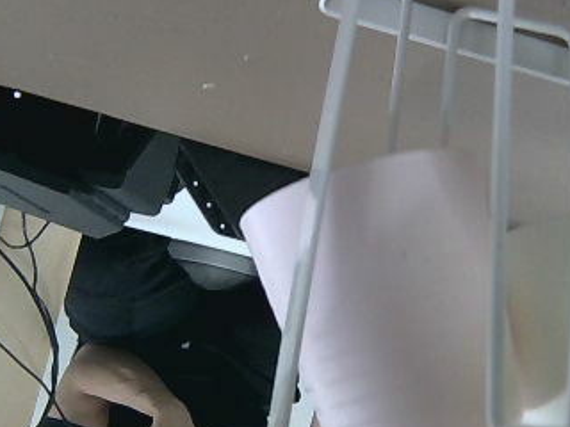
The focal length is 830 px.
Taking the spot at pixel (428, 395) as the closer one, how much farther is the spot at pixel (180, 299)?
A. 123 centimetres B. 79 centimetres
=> A
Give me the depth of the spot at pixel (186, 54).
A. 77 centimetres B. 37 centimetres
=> B
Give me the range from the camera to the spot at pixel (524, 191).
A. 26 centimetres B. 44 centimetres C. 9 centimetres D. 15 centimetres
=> B
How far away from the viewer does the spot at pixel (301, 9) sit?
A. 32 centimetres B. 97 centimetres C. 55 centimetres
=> A
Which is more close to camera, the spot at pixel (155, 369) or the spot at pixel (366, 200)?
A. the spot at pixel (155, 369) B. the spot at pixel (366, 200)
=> B
